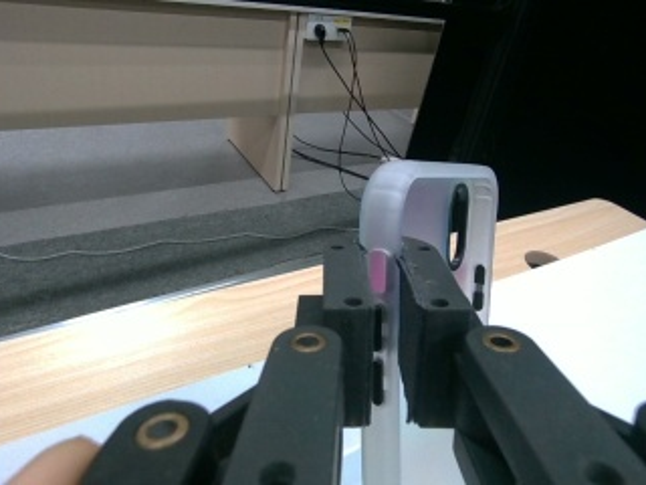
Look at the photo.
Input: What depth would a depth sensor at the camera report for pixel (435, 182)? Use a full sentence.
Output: From the viewpoint of this photo, pixel (435, 182) is 0.13 m away.
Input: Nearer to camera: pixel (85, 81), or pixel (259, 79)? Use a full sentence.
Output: Depth-wise, of pixel (85, 81) and pixel (259, 79), the nearer is pixel (85, 81).
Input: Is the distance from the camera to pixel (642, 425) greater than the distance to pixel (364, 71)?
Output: no
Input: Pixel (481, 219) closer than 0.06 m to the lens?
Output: no
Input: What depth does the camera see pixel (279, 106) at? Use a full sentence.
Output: The camera sees pixel (279, 106) at a depth of 1.59 m.
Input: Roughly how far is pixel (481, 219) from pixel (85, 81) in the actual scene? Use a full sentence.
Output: A straight line from pixel (481, 219) to pixel (85, 81) would be 1.42 m long.
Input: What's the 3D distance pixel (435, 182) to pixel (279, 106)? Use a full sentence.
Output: A straight line from pixel (435, 182) to pixel (279, 106) would be 1.55 m long.
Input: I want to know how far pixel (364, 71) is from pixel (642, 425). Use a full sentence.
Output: Pixel (364, 71) and pixel (642, 425) sit about 1.70 m from each other.
